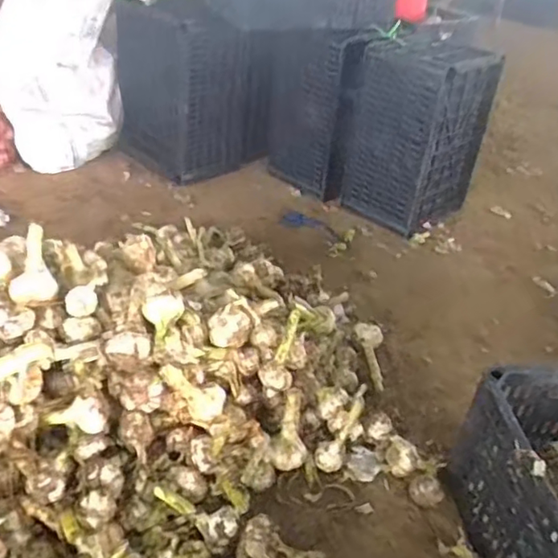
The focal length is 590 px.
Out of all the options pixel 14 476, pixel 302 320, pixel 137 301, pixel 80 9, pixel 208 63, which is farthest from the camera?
pixel 208 63

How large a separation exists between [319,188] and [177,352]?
0.955m

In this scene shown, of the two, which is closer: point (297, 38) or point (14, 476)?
point (14, 476)

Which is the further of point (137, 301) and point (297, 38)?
point (297, 38)

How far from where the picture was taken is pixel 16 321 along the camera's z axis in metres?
0.788

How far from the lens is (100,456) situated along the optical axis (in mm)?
825

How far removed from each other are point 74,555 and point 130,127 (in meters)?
1.282

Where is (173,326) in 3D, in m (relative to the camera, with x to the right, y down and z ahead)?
(-0.151, 0.068, 0.838)

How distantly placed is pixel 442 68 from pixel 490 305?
1.746ft

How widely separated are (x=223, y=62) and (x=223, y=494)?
1.187 m

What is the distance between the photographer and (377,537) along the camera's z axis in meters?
0.839

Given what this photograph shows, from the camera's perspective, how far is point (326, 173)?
5.357ft

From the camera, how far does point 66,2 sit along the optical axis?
143.3 cm

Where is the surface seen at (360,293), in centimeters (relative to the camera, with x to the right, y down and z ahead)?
(18.5, 3.2, 133.3)

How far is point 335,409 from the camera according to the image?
36.56 inches

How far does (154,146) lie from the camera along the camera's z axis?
1705 millimetres

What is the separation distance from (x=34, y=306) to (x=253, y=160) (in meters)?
1.078

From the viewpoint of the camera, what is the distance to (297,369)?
0.928m

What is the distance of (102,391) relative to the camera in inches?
32.39

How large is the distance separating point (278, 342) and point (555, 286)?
0.961 metres

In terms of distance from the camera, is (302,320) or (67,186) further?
(67,186)

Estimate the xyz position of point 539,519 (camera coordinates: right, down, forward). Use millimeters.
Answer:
(306, 283, 692)

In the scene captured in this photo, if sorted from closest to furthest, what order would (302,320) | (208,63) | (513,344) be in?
(302,320), (513,344), (208,63)
